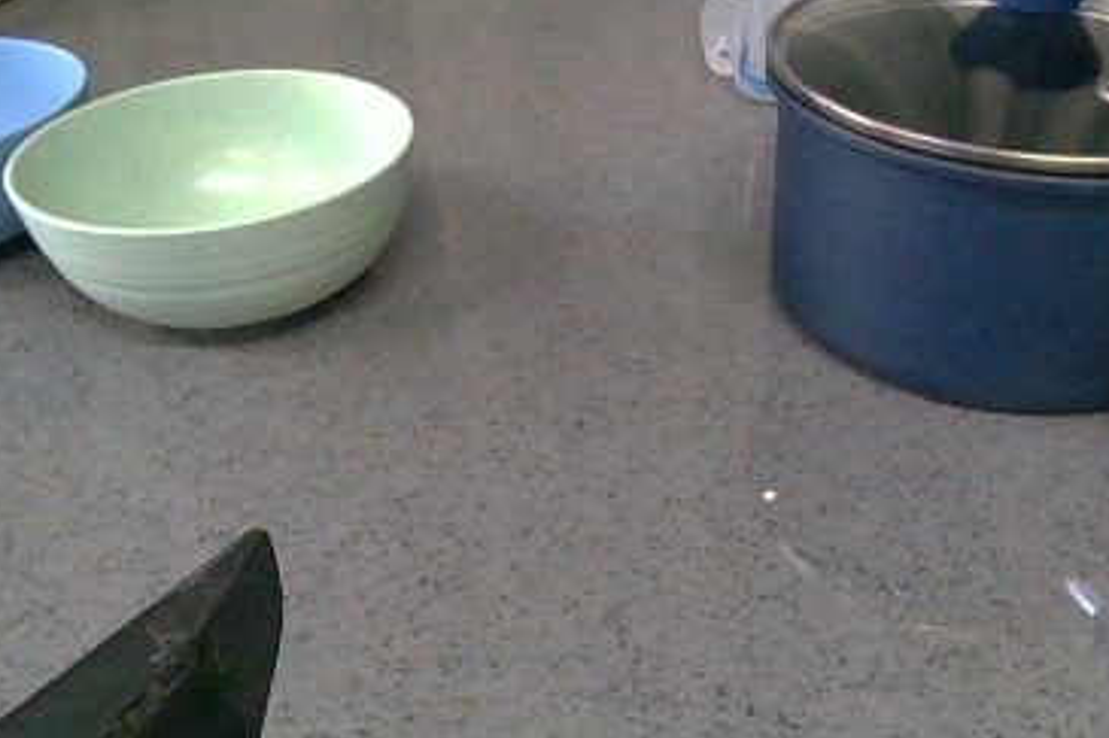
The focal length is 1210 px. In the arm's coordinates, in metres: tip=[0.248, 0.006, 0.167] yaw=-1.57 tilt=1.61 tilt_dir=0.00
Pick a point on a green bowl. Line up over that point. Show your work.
Green bowl: at (113, 186)
Where the gripper would land: below the picture
Offset right in the picture ≈ -0.213 m
Offset up in the picture ≈ 0.334 m
Picture right, in the arm's axes = (cos(yaw), sin(yaw)) = (cos(-1.57), sin(-1.57)) = (0.001, -1.000)
Picture up, in the arm's axes = (-sin(yaw), cos(yaw)) = (1.000, 0.001)
Move = offset right × picture right + offset up × picture up = -0.213 × (0.001, -1.000) + 0.334 × (1.000, 0.001) = (0.334, 0.213) m
Goal = tip + move = (0.248, 0.006) + (0.334, 0.213) = (0.582, 0.219) m
Length of the move = √(0.334² + 0.213²) = 0.396 m
Lined up before moving (within 0.02 m)? 0.396 ≥ 0.02, so no
